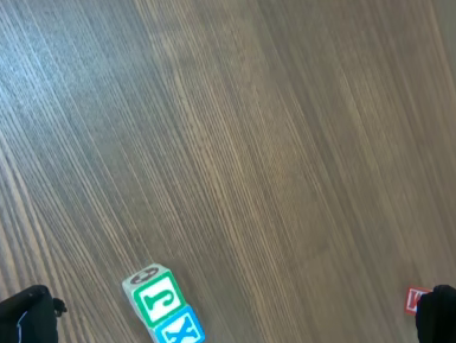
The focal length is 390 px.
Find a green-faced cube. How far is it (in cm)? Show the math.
Pixel: (152, 288)
Endpoints: (141, 270), (167, 317)
Apparent size = √((167 − 141)² + (317 − 270)²) = 54 px
Real size ≈ 3.8 cm
Distance = focal length × real size / apparent size = 390 × 3.8 / 54 = 27.4 cm
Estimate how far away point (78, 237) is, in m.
0.263
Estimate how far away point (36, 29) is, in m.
0.256
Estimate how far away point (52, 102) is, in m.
0.259
